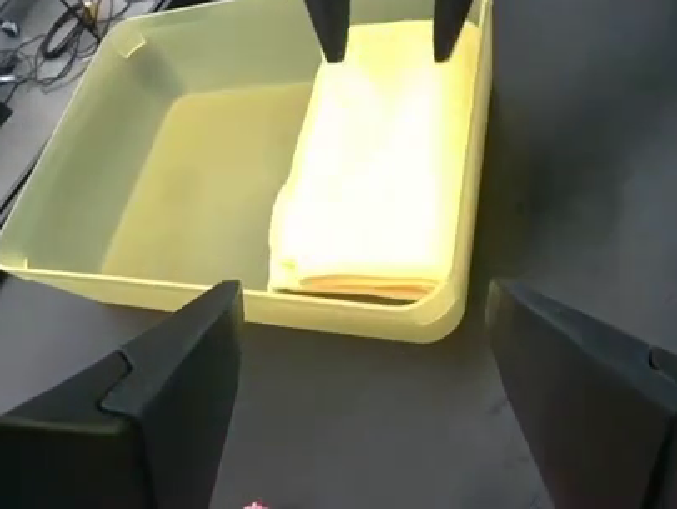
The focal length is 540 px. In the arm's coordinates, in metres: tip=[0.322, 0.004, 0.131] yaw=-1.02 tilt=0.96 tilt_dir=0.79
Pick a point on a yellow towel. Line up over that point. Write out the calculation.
Yellow towel: at (369, 197)
Going straight down, the gripper lands at: (459, 433)
Offset right in the image ≈ -0.021 m
Offset up in the image ≈ 0.095 m
Image right, in the arm's axes = (cos(yaw), sin(yaw)) = (cos(-1.02), sin(-1.02)) = (0.523, -0.852)
Image up, in the arm's axes = (-sin(yaw), cos(yaw)) = (0.852, 0.523)
Move = offset right * image right + offset up * image up = -0.021 * (0.523, -0.852) + 0.095 * (0.852, 0.523) = (0.070, 0.068) m
Goal = tip + move = (0.322, 0.004) + (0.070, 0.068) = (0.392, 0.072) m
Length of the move = sqrt(0.070^2 + 0.068^2) = 0.098 m
Already lined up (within 0.02 m)? 0.098 >= 0.02, so no
